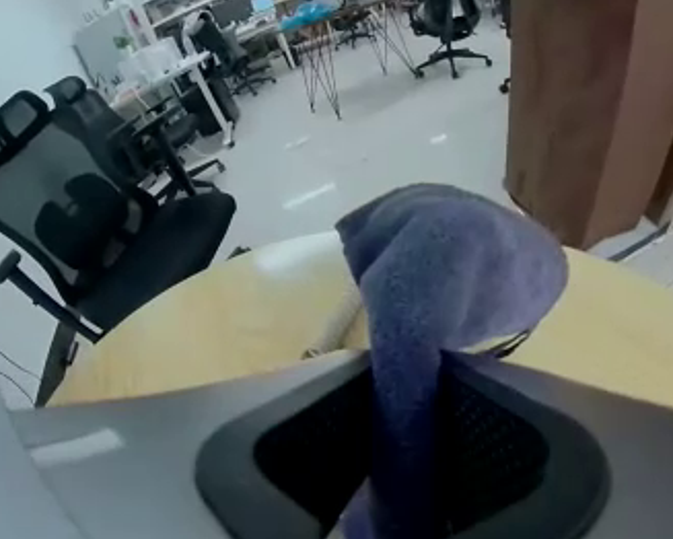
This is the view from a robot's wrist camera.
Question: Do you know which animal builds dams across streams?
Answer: The beaver

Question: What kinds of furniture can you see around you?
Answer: Office chairs, desks and tables

Question: So how far away from us is the cloth at pixel (441, 268) in this picture? Use feet. Leave out the unit.
Answer: 0.3

Question: How much farther away does the spot at (188, 99) sit than the spot at (624, 91)? Use feet. Leave out the unit.
Answer: 7.4

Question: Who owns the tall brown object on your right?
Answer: I can't tell who owns it from what I see.

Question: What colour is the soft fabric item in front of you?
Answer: It is a bluish purple.

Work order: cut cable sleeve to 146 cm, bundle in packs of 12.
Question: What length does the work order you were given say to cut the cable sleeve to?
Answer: 146 cm

Question: How far would I have to move to get from the spot at (334, 97) to the cloth at pixel (441, 268) in a straight line? Use feet. Leave out the unit.
Answer: 9.0

